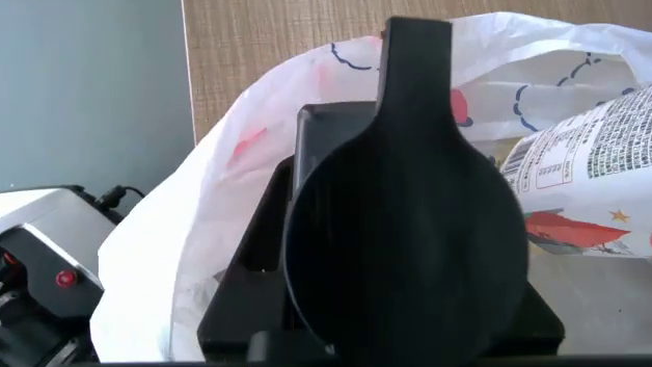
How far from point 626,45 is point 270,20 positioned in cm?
17.0

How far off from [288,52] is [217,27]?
0.041 metres

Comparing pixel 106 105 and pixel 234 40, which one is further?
pixel 106 105

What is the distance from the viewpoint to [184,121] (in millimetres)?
819

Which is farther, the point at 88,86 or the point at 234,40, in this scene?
the point at 88,86

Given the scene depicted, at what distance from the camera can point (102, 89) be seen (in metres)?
0.803

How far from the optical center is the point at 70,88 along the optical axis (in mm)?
793

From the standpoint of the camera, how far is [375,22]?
7.95 inches

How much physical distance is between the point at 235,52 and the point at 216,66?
0.013m

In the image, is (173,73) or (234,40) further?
(173,73)

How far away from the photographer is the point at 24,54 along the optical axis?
0.793 metres

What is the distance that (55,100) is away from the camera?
78.6 centimetres

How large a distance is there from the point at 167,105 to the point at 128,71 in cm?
13.0

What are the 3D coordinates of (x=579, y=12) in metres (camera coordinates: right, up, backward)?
(0.170, 0.114, -0.227)

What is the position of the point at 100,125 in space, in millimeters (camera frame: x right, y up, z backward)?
(-529, 136, -790)

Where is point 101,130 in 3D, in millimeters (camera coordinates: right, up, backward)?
(-528, 125, -792)

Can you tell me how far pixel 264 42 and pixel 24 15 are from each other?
984mm

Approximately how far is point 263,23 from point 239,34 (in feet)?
0.050

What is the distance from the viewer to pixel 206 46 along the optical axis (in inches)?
7.22

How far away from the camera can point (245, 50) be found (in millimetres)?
186

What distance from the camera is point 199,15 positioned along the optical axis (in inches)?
7.34
